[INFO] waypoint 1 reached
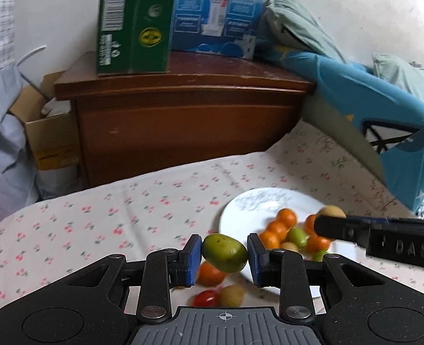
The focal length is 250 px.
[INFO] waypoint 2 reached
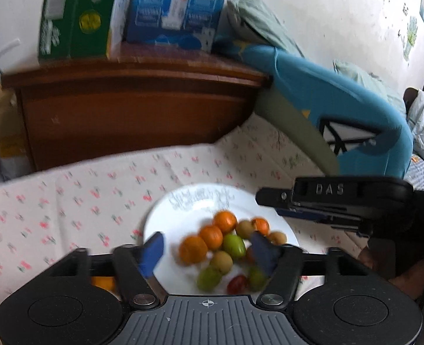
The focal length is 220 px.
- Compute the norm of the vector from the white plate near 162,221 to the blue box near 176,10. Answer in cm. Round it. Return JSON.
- {"estimate_cm": 51}
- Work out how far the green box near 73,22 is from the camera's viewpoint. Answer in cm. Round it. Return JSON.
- {"estimate_cm": 21}
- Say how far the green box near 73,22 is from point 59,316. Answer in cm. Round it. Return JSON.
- {"estimate_cm": 34}
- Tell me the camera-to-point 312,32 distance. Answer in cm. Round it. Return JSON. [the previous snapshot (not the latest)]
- {"estimate_cm": 50}
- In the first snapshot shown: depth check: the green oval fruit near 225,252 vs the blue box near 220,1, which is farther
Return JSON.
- {"estimate": "blue box"}
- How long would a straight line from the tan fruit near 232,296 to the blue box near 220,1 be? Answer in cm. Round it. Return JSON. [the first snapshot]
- {"estimate_cm": 63}
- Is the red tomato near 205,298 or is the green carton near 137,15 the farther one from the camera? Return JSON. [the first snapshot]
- {"estimate": "green carton"}
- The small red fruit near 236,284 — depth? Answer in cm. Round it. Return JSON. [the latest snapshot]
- {"estimate_cm": 21}
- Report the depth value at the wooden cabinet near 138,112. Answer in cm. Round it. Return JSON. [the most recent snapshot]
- {"estimate_cm": 36}
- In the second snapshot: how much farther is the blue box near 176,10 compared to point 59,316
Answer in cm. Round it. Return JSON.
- {"estimate_cm": 40}
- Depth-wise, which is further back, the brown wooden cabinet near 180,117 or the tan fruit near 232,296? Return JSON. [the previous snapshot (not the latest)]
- {"estimate": "brown wooden cabinet"}
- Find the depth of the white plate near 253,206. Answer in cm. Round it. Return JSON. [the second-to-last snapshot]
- {"estimate_cm": 38}
